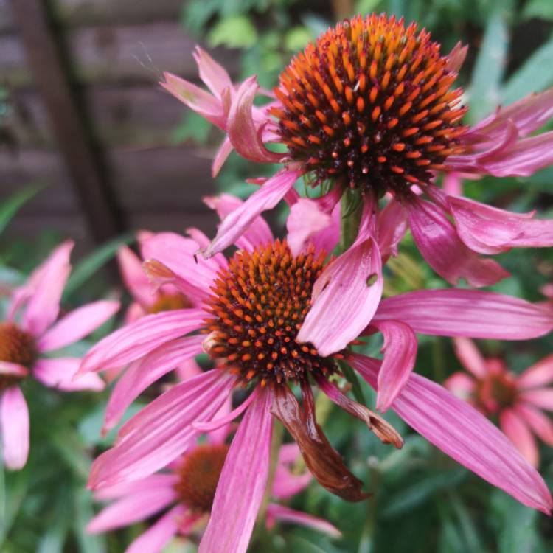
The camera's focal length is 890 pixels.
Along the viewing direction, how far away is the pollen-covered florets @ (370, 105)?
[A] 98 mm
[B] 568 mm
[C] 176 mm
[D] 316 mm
[C] 176 mm
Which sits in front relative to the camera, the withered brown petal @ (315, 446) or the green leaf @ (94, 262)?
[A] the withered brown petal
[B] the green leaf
[A] the withered brown petal
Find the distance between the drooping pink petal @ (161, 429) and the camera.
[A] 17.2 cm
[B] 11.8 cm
[A] 17.2 cm
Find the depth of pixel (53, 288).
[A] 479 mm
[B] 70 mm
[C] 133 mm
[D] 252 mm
[D] 252 mm
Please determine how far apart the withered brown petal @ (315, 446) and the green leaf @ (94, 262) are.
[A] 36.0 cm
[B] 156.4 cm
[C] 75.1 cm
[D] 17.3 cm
[D] 17.3 cm
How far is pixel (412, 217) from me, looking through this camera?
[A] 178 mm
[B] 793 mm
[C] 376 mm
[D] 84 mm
[A] 178 mm
